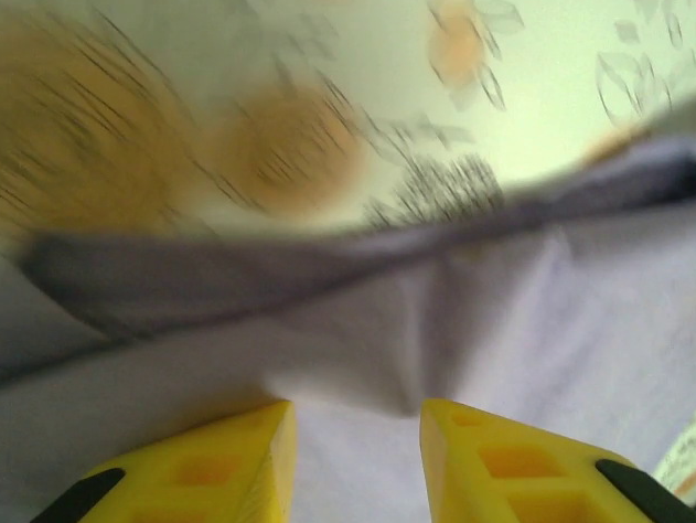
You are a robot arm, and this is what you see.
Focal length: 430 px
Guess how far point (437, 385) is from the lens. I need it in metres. 0.121 m
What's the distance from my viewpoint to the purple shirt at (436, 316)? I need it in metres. 0.113 m
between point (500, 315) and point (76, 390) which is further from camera Point (500, 315)
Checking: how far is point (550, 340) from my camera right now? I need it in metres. 0.139 m
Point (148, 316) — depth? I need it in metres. 0.092 m
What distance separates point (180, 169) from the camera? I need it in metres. 0.082 m
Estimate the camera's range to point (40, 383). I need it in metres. 0.076 m
